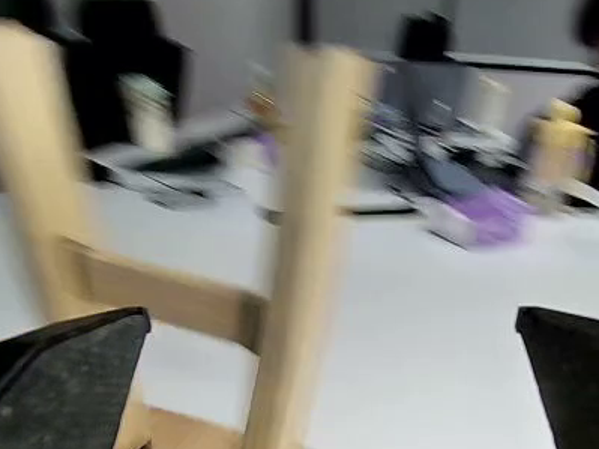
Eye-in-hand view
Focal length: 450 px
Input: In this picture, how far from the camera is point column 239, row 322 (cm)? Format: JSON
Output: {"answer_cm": 17.3}
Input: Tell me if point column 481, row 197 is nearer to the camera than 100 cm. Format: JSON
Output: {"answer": true}
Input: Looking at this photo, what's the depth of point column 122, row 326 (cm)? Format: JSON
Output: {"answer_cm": 9.1}
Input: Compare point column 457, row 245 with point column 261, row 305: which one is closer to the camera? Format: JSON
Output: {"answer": "point column 261, row 305"}
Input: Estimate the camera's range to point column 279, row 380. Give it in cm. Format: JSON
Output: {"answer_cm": 16.4}
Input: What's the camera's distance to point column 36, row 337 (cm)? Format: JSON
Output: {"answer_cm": 7.3}
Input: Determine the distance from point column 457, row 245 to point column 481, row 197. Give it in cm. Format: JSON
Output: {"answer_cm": 7.9}
